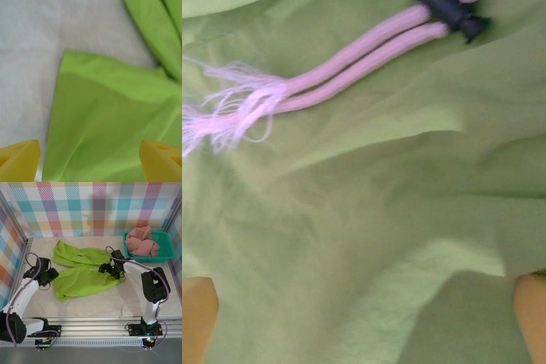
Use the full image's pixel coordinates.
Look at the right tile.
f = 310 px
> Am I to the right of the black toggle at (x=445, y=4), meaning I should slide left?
Nope.
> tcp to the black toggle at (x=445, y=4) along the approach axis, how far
I'd say 0.038 m.
